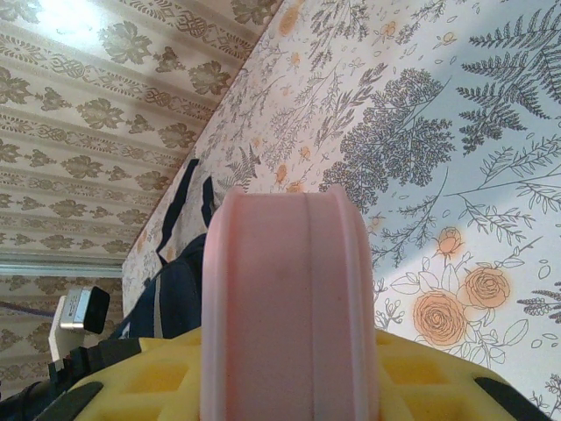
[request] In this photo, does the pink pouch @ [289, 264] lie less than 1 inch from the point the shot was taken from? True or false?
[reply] false
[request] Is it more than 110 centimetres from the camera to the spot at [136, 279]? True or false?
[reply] false
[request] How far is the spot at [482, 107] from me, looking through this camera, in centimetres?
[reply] 24.2 centimetres
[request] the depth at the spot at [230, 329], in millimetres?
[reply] 60 millimetres
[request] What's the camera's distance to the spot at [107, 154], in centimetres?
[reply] 65.7 centimetres
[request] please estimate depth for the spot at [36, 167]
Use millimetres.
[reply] 637 millimetres
